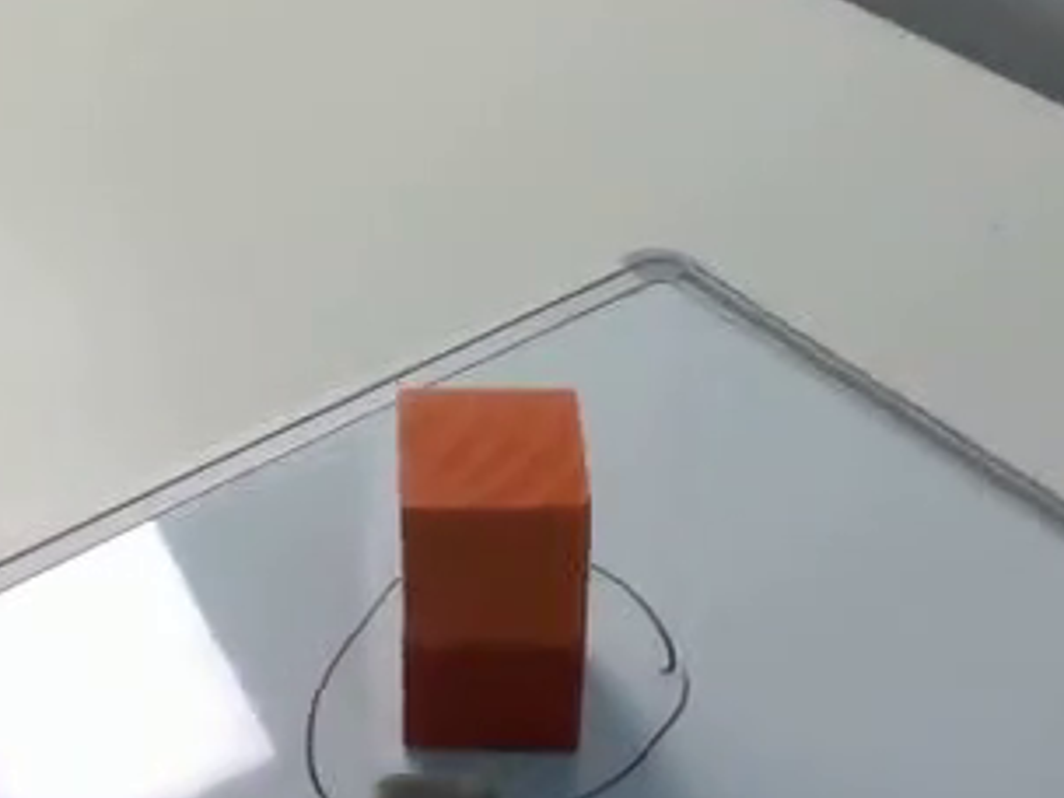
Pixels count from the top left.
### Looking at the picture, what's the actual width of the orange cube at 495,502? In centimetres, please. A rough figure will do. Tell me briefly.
The orange cube at 495,502 is roughly 5 centimetres across.

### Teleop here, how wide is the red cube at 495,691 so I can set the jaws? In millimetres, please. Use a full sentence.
The width across the red cube at 495,691 works out to 49 millimetres.

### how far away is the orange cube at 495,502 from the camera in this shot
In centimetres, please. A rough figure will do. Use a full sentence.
The camera sees the orange cube at 495,502 at a depth of 54 centimetres.

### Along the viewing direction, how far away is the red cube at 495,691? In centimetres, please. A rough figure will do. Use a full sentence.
The red cube at 495,691 has a depth from the camera of 58 centimetres.

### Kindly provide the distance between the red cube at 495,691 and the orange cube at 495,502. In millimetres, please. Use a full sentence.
The real-world distance between the red cube at 495,691 and the orange cube at 495,502 is approximately 73 millimetres.

